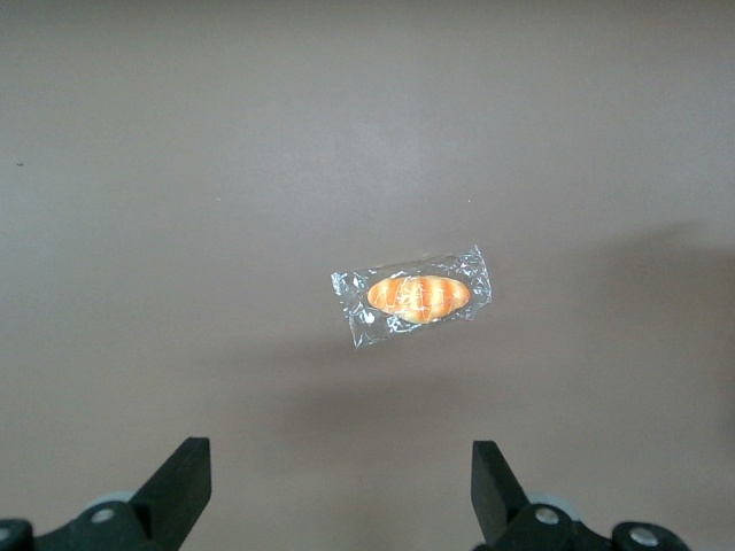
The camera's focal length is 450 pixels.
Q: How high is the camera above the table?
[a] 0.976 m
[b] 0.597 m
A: b
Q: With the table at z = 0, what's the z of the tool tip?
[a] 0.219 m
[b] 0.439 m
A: b
